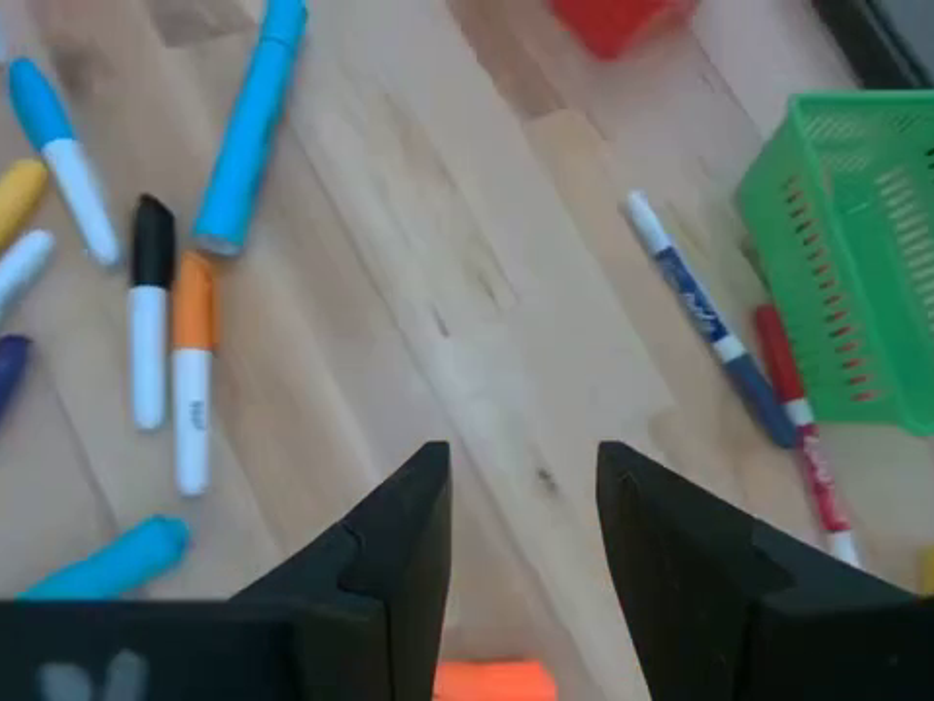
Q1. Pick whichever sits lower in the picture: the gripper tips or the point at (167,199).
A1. the gripper tips

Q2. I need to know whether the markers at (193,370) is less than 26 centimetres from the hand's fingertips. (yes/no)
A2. yes

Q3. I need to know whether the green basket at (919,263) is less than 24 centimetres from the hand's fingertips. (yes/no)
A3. no

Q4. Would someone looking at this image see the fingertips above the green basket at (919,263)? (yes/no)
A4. no

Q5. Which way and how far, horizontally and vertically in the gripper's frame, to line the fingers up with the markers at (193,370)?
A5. left by 10.6 centimetres, down by 2.8 centimetres

